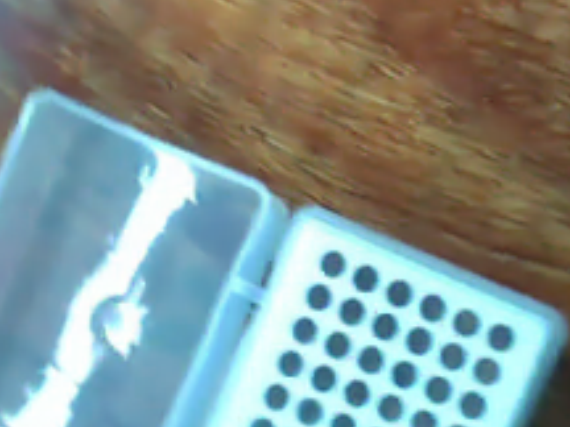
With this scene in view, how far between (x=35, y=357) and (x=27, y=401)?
15 mm

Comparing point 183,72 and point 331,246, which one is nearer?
point 331,246

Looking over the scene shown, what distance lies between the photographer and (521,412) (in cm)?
33.9

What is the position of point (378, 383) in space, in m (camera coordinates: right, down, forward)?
(0.027, 0.048, 0.338)

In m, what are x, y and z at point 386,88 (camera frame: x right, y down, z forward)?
(0.034, -0.042, 0.402)

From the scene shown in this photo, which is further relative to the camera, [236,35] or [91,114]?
[236,35]

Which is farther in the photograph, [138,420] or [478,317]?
[138,420]

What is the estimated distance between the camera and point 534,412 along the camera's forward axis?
389mm

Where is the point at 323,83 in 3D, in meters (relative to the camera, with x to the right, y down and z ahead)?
(0.013, -0.044, 0.404)

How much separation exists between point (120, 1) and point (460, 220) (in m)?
0.140

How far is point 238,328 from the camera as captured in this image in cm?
38.9

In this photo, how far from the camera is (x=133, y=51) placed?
0.413 metres

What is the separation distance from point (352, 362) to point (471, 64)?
11.8 cm

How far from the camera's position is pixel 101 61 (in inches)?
16.32

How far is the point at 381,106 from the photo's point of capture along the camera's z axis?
0.401m

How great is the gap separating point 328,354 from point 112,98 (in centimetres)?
13.0

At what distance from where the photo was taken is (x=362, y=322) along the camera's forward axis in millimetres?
340

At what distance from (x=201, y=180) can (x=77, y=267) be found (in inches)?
2.06

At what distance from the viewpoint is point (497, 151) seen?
39.6 cm

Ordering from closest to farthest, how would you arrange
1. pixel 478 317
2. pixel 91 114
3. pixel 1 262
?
pixel 478 317 → pixel 91 114 → pixel 1 262

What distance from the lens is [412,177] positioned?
0.399 meters

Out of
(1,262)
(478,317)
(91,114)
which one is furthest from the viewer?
(1,262)

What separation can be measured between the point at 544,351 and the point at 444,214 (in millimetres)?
75
